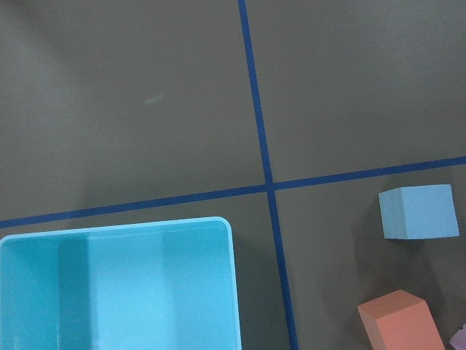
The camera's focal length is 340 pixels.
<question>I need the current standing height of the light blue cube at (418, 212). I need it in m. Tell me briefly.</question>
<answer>I'd say 0.059 metres.</answer>
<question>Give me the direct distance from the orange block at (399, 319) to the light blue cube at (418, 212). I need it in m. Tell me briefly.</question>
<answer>Around 0.121 metres.</answer>
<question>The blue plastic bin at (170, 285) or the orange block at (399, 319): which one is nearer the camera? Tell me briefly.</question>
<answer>The orange block is nearer the lens.</answer>
